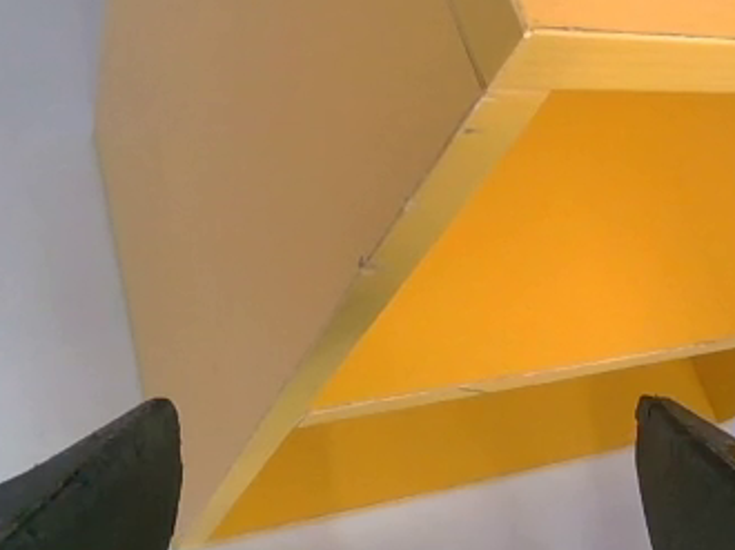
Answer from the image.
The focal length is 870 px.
I'd like to know the distance between the point at <234, 16> and the point at <230, 308>. In cm, please. Format: JSON
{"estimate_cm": 8.4}

Do you think the point at <255, 546> or the point at <422, 328> is closer to the camera? Format: JSON
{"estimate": "point at <422, 328>"}

depth of the point at <566, 337>
In cm, please. Format: JSON
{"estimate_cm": 29.2}

Now determine: the point at <45, 90> or the point at <230, 308>, which is farther from the camera? Format: JSON
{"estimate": "point at <45, 90>"}

Depth of the point at <234, 16> from the viewer, in cm? Format: JSON
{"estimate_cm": 22.8}

how far away is the point at <181, 230> from the camera in this shot
In cm, please. Format: JSON
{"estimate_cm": 31.3}

Give me the direct distance from the point at <566, 337> to the point at <181, 230>. In cm, please. Format: JSON
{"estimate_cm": 14.0}

how far between the point at <255, 546> and the point at <45, 90>
In cm, please. Format: JSON
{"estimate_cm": 28.0}

